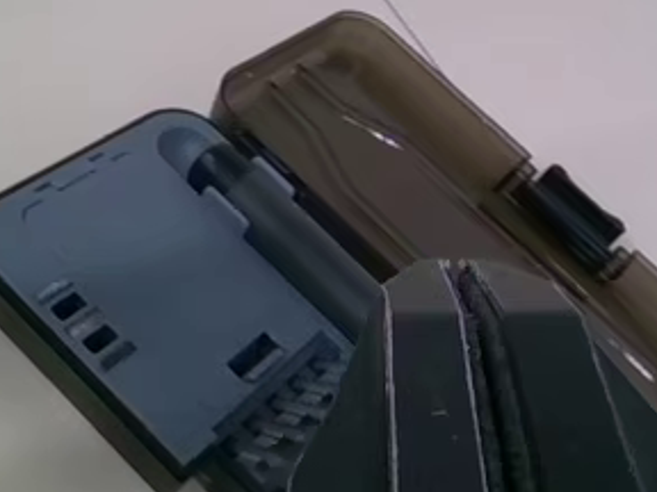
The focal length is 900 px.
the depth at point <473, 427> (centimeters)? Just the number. 6.6
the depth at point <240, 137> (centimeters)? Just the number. 25.3
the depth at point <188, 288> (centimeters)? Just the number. 21.5
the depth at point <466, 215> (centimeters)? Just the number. 28.5
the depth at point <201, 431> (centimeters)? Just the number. 19.5
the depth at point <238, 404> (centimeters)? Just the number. 20.2
